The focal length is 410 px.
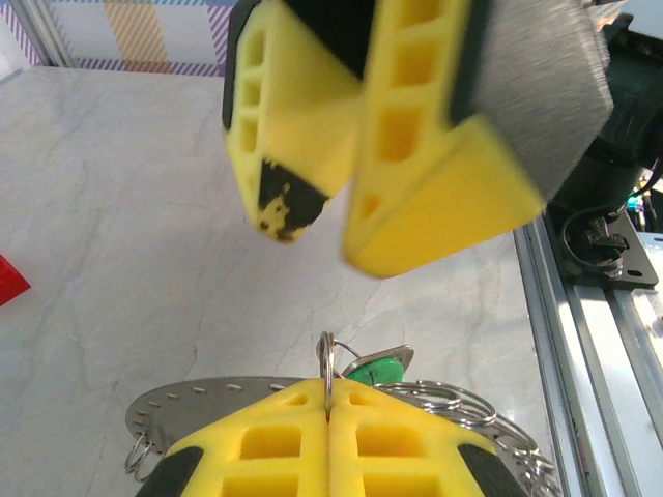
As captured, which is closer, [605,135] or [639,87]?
[639,87]

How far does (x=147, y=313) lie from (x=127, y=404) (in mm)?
72

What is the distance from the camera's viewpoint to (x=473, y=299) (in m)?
0.313

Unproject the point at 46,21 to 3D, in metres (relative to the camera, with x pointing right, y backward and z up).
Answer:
(-0.456, -0.658, 0.373)

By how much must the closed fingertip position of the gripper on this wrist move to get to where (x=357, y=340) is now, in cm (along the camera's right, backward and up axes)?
(2.2, -19.8, -2.9)

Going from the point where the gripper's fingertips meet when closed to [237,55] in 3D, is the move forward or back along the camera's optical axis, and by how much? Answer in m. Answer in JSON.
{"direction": "forward", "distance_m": 0.024}

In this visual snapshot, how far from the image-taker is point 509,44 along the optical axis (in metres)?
0.062

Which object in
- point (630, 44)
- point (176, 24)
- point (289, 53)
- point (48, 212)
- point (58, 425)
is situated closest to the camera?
point (289, 53)

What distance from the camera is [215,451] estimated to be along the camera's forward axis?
0.063m

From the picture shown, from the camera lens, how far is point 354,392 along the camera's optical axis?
0.084 meters

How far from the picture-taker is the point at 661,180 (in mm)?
399

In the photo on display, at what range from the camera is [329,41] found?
111 mm

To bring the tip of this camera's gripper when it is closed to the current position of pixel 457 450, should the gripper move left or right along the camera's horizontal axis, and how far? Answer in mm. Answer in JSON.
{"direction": "right", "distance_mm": 20}

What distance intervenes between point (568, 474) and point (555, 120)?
0.774 ft

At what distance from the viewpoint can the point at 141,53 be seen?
2.257 ft

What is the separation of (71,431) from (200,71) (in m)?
0.611

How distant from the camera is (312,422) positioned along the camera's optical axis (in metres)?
0.071

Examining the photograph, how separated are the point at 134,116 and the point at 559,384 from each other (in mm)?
551

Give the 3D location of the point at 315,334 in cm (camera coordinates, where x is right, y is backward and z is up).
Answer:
(-0.7, -29.5, -6.2)

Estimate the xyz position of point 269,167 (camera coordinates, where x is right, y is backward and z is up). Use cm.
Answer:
(-1.5, -10.7, 2.2)

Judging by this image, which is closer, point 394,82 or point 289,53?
point 394,82

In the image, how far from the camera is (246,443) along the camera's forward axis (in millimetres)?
70

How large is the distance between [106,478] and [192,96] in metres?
0.485

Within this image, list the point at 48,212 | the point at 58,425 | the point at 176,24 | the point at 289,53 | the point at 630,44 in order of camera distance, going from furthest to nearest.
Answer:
1. the point at 176,24
2. the point at 48,212
3. the point at 630,44
4. the point at 58,425
5. the point at 289,53

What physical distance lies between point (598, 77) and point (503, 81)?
0.030 meters

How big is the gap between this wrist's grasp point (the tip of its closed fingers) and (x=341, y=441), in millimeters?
28

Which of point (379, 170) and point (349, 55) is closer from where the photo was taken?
point (379, 170)
